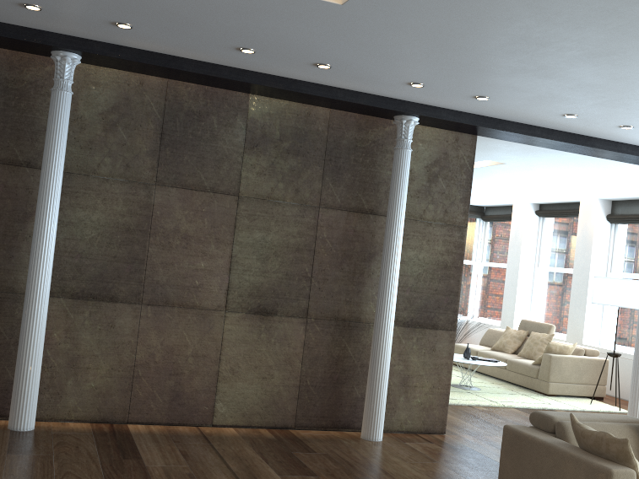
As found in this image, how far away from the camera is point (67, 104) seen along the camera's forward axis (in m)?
5.70

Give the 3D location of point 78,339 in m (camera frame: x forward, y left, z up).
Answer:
(6.01, 1.95, -0.81)

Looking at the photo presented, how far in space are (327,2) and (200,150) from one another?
2.40 metres

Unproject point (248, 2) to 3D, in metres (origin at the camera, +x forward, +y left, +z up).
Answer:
(4.39, 0.42, 1.40)

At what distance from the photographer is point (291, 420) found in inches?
262

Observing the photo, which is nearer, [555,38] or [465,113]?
[555,38]

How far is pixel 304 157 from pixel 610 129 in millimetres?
2778

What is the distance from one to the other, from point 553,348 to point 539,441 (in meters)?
6.18

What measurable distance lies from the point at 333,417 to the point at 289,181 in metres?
2.18

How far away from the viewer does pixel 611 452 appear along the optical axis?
4228 mm

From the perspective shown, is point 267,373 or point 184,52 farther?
point 267,373

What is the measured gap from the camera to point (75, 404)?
6013 millimetres

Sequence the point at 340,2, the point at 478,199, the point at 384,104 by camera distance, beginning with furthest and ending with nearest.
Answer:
1. the point at 478,199
2. the point at 384,104
3. the point at 340,2

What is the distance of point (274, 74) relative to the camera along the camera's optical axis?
20.0 ft

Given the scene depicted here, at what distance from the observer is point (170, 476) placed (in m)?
4.92

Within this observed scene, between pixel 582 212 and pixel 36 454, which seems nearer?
pixel 36 454

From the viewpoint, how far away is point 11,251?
19.1 feet

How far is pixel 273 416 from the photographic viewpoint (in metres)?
6.61

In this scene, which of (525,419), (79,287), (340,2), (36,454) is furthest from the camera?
(525,419)

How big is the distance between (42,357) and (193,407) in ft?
4.31

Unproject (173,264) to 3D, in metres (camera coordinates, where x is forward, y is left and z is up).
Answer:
(6.27, 1.23, -0.21)

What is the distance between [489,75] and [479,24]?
1.11m

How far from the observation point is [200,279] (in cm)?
636
